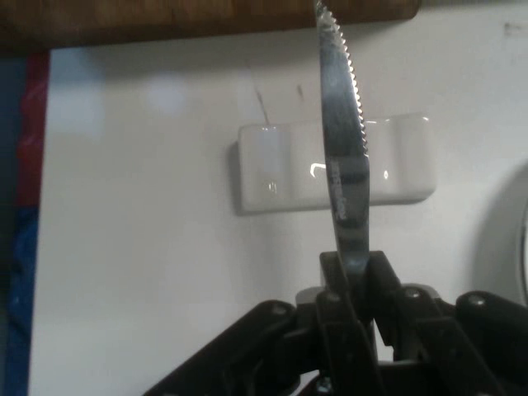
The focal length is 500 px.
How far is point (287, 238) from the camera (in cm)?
27.1
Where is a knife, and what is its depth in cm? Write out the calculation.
Position in the image: (343, 128)
Opposite edges: (324, 148), (366, 144)
Apparent size = √((366 − 324)² + (148 − 144)²) = 42 px
True size ≈ 1.4 cm
Distance from the camera = focal length × true size / apparent size = 500 × 1.4 / 42 = 16.7 cm
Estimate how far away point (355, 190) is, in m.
0.17
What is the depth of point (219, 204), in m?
0.28
